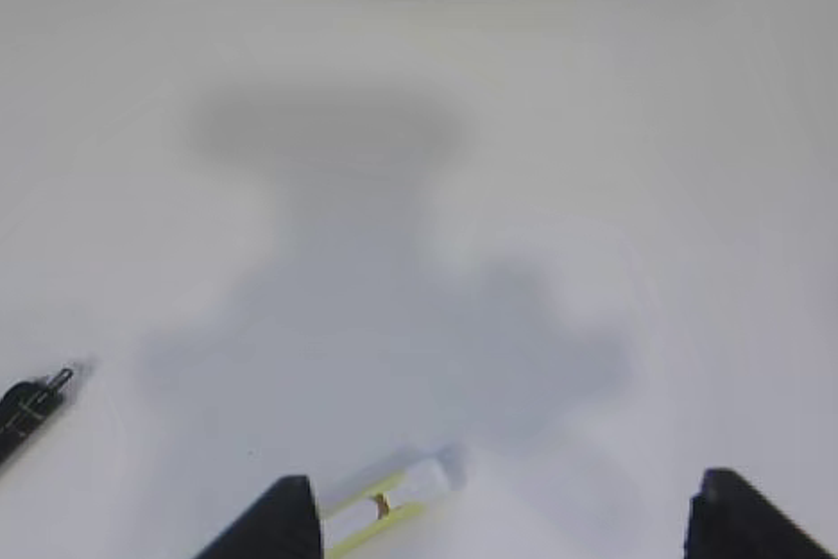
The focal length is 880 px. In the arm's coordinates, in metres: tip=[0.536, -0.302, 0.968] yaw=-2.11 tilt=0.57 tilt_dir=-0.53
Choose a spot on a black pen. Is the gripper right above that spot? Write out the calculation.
Black pen: pixel (29, 402)
Spot straight below the gripper: (492, 464)
Error right in the picture ≈ -0.154 m
Error up in the picture ≈ 0.021 m
Picture right, in the arm's axes = (cos(yaw), sin(yaw)) = (cos(-2.11), sin(-2.11)) = (-0.513, -0.858)
Picture up, in the arm's axes = (-sin(yaw), cos(yaw)) = (0.858, -0.513)
Move = error right × picture right + error up × picture up = -0.154 × (-0.513, -0.858) + 0.021 × (0.858, -0.513) = (0.097, 0.121) m
Goal = tip + move = (0.536, -0.302) + (0.097, 0.121) = (0.633, -0.181) m
Distance to move = √(0.097² + 0.121²) = 0.155 m
Lined up (within 0.02 m)? 0.155 ≥ 0.02, so no
